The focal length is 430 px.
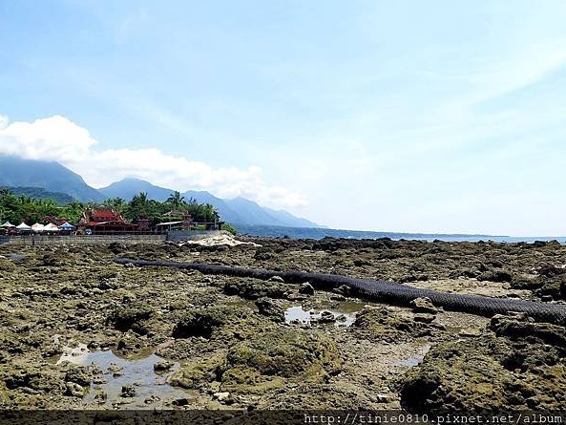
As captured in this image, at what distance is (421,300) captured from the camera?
54.4 feet

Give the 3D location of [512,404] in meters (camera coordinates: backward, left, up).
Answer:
(-7.28, -3.88, -3.25)

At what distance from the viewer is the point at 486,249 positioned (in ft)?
137

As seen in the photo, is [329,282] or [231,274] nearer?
[329,282]

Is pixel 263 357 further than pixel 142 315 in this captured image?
No

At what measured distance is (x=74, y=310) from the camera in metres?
16.3

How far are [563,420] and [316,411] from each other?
389 centimetres

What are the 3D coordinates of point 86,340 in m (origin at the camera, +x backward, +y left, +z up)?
(-12.67, 5.80, -3.78)

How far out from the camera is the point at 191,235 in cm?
6835

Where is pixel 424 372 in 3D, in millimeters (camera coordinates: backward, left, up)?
(-8045, -2646, -3007)

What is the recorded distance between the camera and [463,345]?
1017 cm

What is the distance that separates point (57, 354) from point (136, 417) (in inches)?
204

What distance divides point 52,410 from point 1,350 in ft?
14.4

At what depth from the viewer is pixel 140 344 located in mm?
12271

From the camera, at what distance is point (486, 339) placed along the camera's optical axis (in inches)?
416

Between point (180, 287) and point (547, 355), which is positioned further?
point (180, 287)

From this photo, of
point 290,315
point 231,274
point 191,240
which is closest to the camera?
point 290,315

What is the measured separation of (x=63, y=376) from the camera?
932 cm

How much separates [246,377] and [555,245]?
44.8 metres

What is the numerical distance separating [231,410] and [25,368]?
5.13m

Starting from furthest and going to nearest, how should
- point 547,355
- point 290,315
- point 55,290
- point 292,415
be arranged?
1. point 55,290
2. point 290,315
3. point 547,355
4. point 292,415

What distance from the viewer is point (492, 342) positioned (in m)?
10.2

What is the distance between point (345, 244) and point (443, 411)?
167ft
